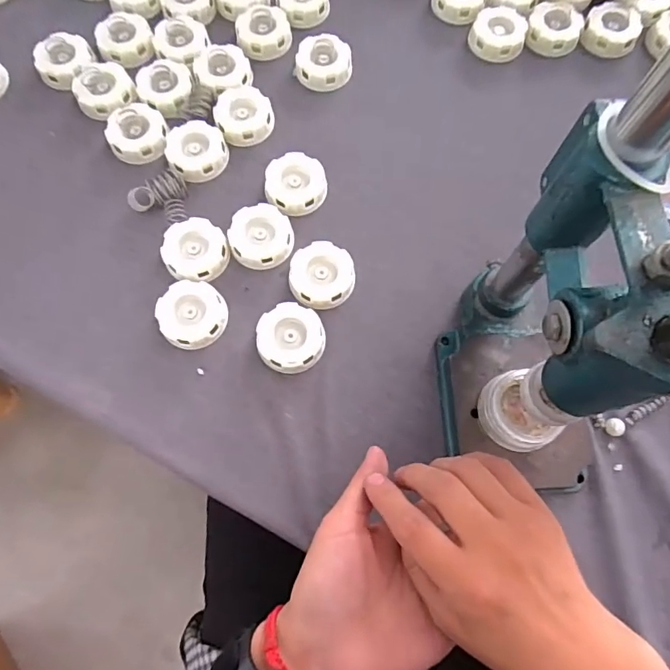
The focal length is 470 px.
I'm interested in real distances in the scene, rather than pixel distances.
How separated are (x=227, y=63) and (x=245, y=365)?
1.118 feet

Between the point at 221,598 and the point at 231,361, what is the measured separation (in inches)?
11.17

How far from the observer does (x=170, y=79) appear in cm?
51.5

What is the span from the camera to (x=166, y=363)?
0.438 metres

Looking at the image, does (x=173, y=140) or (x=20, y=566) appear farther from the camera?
(x=20, y=566)

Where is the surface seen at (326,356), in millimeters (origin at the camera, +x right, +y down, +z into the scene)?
(-8, 20, 438)

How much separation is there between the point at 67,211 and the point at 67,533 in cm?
83.9

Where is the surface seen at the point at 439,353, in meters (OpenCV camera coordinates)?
(0.097, 0.017, 0.438)

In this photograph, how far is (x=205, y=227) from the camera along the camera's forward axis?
1.524ft

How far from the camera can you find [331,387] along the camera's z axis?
43.0 centimetres

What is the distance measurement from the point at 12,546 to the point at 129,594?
0.866 feet

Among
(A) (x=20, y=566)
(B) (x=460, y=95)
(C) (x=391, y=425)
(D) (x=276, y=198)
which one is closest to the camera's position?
(C) (x=391, y=425)

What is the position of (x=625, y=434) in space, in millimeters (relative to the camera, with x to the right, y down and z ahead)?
(255, 87, 416)

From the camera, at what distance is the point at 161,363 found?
438mm

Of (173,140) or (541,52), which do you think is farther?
(541,52)

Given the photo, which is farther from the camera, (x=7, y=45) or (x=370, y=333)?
(x=7, y=45)

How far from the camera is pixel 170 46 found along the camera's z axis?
53.7 cm

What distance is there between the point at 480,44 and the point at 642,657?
1.896ft

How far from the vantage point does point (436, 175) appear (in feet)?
1.700

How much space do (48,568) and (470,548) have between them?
3.652 ft

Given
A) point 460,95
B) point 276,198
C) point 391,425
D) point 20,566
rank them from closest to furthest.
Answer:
point 391,425, point 276,198, point 460,95, point 20,566

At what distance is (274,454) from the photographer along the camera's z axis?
0.413m

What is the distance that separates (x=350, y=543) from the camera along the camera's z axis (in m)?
0.255
